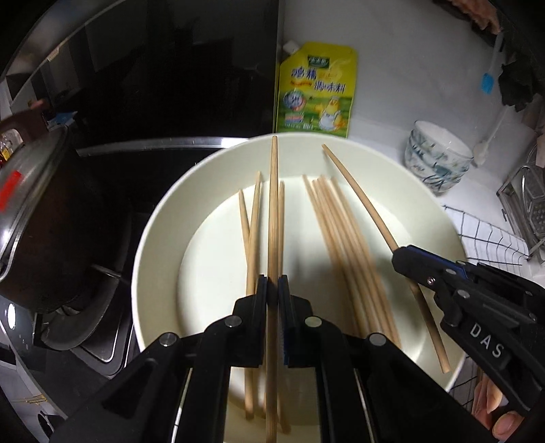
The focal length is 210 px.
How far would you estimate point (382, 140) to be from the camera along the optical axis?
0.341 m

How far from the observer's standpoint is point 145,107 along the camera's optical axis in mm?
264

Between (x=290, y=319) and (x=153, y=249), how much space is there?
119mm

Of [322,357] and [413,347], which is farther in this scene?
[413,347]

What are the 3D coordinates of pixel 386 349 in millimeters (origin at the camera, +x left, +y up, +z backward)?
(-43, -45, -60)

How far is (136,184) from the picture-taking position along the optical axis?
0.897ft

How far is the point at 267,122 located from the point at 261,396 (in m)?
0.334

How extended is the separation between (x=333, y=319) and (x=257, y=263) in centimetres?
8.5

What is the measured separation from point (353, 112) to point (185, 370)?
41.5 centimetres

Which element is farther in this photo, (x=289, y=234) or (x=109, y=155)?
(x=109, y=155)

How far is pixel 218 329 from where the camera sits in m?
0.073

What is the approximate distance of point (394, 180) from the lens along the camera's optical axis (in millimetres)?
205

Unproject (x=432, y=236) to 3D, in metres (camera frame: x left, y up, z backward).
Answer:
(-0.177, -0.009, -0.182)

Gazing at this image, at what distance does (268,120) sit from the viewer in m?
0.283

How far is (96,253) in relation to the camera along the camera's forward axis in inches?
5.78

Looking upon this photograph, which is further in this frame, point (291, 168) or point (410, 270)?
point (291, 168)

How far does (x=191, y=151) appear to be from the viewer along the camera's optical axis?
0.314 metres
